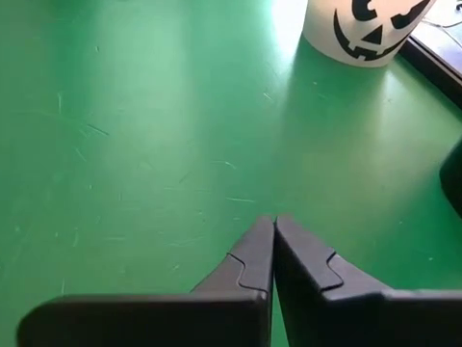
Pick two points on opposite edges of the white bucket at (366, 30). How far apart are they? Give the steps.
Real size ≈ 11.0 cm
Opposite edges: (302, 33), (410, 33)
Size in the image = 410 − 302 = 108 px
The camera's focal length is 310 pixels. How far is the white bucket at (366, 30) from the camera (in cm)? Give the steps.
Distance from the camera = focal length × real size ÷ size in the image = 310 × 11.0 ÷ 108 = 31.6 cm
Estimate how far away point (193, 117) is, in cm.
23.9
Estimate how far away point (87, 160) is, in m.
0.195
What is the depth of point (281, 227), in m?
0.091
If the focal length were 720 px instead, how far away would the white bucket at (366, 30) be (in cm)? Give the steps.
Distance from the camera = focal length × real size ÷ size in the image = 720 × 11.0 ÷ 108 = 73.3 cm
